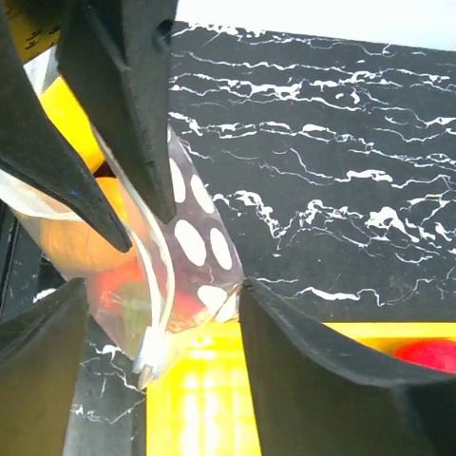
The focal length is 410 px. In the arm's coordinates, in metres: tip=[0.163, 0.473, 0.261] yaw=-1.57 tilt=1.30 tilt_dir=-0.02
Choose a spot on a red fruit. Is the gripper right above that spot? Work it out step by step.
Red fruit: at (443, 355)
Spot straight below the gripper: (137, 363)
Offset right in the image ≈ 0.240 m
Offset up in the image ≈ -0.004 m
Image right, in the arm's axes = (cos(yaw), sin(yaw)) = (cos(-1.57), sin(-1.57)) = (0.001, -1.000)
Image up, in the arm's axes = (-sin(yaw), cos(yaw)) = (1.000, 0.001)
Move = offset right × image right + offset up × image up = 0.240 × (0.001, -1.000) + (-0.004) × (1.000, 0.001) = (-0.004, -0.240) m
Target = tip + move = (0.163, 0.473) + (-0.004, -0.240) = (0.159, 0.233) m
Distance to move = √((-0.004)² + (-0.240)²) = 0.240 m
Lined up (within 0.02 m)? 0.240 ≥ 0.02, so no
